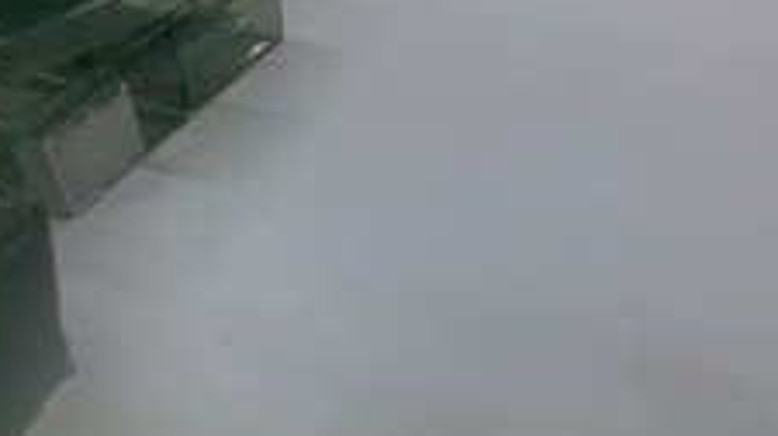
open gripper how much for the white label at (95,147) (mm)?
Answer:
Roughly 32 mm.
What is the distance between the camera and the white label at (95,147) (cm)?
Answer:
It's 23.3 cm away.
